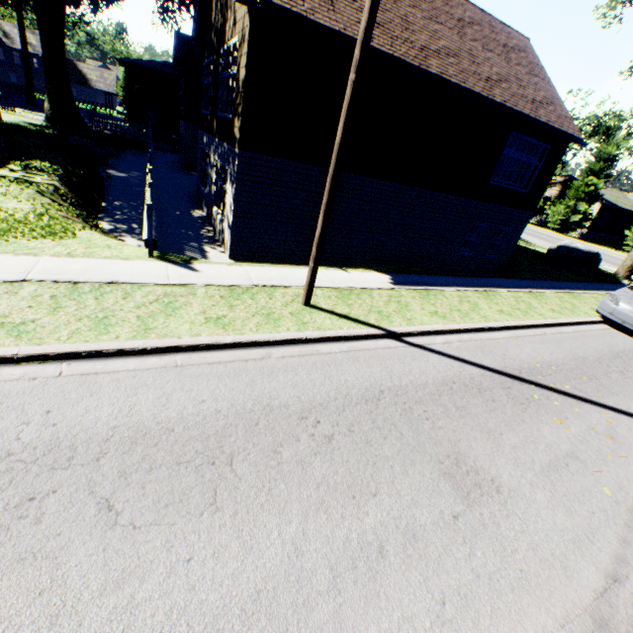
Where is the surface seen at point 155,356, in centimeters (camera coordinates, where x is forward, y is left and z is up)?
(462, 235, -58)

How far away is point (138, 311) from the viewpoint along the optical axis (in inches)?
209

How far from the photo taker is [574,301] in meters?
12.1

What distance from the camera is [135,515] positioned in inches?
109

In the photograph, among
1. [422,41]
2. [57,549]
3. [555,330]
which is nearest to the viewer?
[57,549]

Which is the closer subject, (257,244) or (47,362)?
(47,362)

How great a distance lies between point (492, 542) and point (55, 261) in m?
8.23

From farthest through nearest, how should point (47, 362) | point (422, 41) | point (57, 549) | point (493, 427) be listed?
1. point (422, 41)
2. point (493, 427)
3. point (47, 362)
4. point (57, 549)

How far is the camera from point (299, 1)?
8484 millimetres

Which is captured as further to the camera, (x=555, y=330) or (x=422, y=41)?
(x=422, y=41)

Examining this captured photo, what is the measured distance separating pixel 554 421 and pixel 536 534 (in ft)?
8.24

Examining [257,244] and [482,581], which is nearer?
[482,581]

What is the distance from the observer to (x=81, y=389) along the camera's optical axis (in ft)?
12.6

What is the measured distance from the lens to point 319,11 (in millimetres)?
8766

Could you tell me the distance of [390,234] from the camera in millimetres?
13445

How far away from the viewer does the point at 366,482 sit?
3.55 metres

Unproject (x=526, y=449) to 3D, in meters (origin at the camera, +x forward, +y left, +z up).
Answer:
(4.56, -3.03, -1.92)

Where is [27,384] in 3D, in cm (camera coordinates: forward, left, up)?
(374, 342, -80)

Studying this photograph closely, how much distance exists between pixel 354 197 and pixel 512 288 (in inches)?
268

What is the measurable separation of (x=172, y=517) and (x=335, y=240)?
11.0 meters

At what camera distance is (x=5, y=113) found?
25.8 m

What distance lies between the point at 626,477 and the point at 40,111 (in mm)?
50508

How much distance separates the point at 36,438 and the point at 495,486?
5136 millimetres
